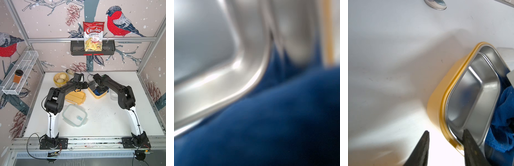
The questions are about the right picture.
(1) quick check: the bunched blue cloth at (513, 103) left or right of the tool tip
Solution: Right
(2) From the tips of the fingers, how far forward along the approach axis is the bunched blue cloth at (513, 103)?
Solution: 4.5 cm
